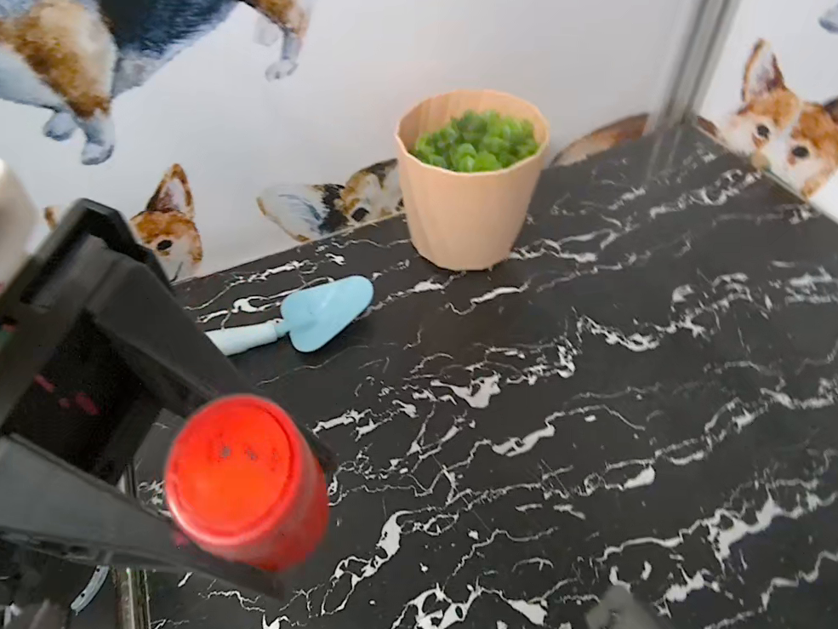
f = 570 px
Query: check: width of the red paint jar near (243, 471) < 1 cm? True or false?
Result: false
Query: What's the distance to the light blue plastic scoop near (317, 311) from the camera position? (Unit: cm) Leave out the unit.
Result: 53.6
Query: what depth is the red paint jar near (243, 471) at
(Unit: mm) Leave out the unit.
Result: 126
